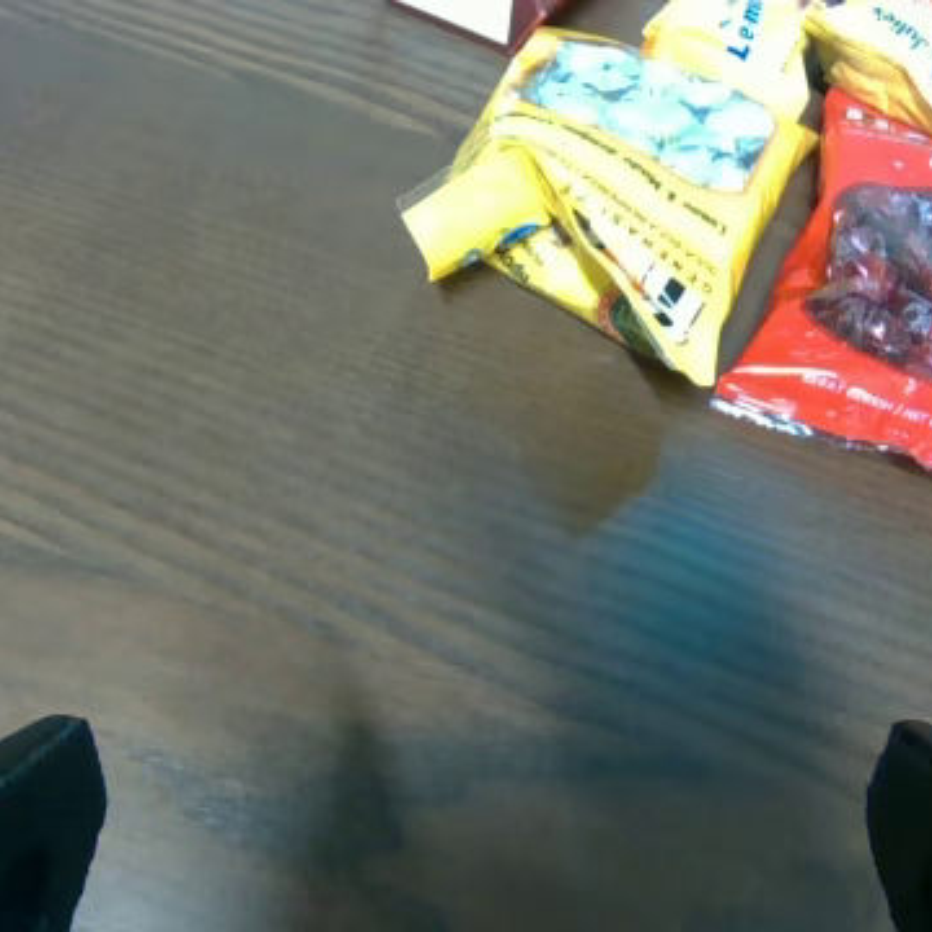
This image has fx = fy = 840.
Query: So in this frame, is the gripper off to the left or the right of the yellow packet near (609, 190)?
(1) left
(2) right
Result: 1
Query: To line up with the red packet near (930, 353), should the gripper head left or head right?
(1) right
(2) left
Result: 1
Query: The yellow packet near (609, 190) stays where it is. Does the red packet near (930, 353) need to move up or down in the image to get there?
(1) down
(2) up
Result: 2
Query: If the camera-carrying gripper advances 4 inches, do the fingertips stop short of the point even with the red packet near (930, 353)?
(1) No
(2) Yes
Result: 2
